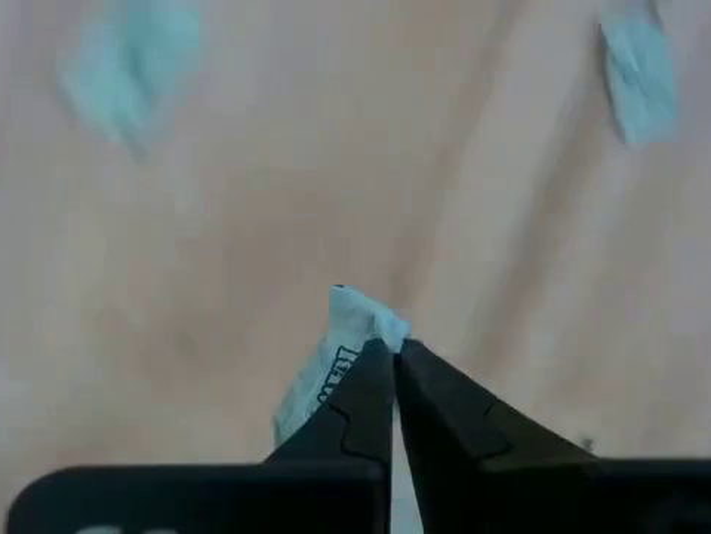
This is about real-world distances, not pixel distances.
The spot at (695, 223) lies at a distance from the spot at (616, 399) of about 3.8 inches.
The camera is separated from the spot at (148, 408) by 8.3 inches.
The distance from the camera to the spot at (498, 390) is 9.3 inches.
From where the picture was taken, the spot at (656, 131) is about 8.9 inches away.
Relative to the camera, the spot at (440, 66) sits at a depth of 8.2 inches.
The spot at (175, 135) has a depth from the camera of 7.7 inches.
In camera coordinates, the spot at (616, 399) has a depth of 9.7 inches.
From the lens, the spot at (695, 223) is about 9.3 inches away.
